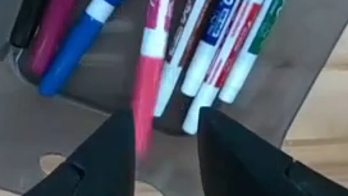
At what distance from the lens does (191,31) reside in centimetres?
21.1

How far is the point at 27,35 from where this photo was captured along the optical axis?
19.5 cm

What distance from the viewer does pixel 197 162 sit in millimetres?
259

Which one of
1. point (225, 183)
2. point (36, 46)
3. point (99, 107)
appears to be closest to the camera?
point (225, 183)

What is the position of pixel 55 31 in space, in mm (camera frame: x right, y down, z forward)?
(-58, -32, 195)

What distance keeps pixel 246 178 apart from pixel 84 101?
0.523 feet

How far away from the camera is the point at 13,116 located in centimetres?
22.2

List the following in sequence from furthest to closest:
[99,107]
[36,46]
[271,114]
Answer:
[271,114]
[99,107]
[36,46]

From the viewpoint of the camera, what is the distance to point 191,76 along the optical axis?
0.719 ft

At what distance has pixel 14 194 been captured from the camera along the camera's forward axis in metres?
0.241

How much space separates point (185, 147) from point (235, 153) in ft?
0.571

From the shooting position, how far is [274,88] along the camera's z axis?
24.5cm

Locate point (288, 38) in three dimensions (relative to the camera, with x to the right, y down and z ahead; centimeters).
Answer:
(6.2, -3.3, 23.4)

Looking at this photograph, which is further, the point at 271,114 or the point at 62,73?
the point at 271,114

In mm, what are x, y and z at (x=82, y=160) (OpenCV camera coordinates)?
(-17, 11, 75)

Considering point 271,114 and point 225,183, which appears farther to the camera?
point 271,114

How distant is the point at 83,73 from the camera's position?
8.45 inches

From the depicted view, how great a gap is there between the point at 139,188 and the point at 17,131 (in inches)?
3.21

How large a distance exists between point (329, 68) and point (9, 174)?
19.4 cm

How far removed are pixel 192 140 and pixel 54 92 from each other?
88mm

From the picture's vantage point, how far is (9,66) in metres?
0.209

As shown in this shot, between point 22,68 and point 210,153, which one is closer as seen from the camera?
point 210,153

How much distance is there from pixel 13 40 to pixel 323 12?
165 mm
